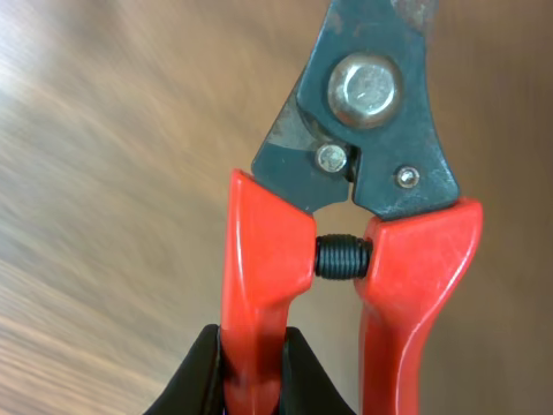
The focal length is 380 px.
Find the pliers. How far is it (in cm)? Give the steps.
Location: (353, 138)
Edge pixels: (230, 186), (466, 268)
Apparent span = √((466 - 230)² + (268 - 186)²) = 250 px
Physical span ≈ 5.2 cm
Distance = focal length · physical span / apparent span = 380 · 5.2 / 250 = 7.9 cm
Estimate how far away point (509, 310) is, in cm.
26.9
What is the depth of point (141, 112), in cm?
22.1
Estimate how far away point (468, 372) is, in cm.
26.4
